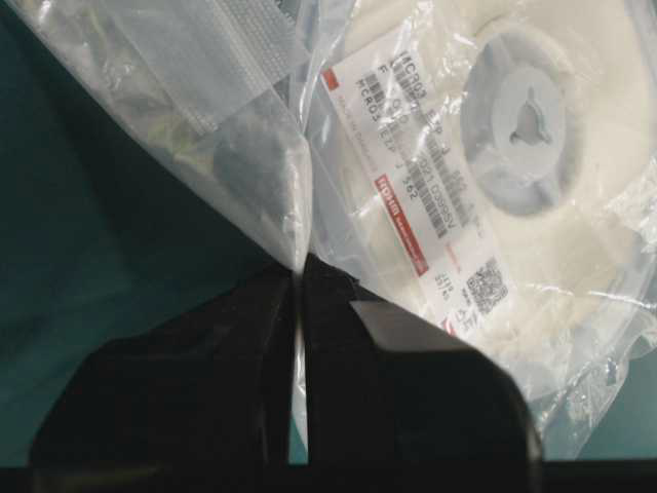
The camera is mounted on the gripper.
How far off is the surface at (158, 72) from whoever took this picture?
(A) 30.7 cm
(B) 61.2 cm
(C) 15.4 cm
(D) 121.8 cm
(C) 15.4 cm
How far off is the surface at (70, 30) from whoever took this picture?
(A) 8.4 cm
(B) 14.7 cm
(B) 14.7 cm
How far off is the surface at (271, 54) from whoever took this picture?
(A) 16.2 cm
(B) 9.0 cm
(A) 16.2 cm
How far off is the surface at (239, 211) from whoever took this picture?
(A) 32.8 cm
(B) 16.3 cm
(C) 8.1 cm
(B) 16.3 cm
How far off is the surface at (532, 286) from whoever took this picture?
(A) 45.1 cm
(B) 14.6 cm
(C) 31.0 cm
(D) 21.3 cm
(D) 21.3 cm
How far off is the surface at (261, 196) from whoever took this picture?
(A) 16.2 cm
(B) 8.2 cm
(A) 16.2 cm
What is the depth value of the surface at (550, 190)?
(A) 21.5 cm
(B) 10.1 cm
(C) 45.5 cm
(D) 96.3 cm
(A) 21.5 cm
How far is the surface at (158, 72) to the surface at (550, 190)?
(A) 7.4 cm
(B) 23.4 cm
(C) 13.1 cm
(C) 13.1 cm
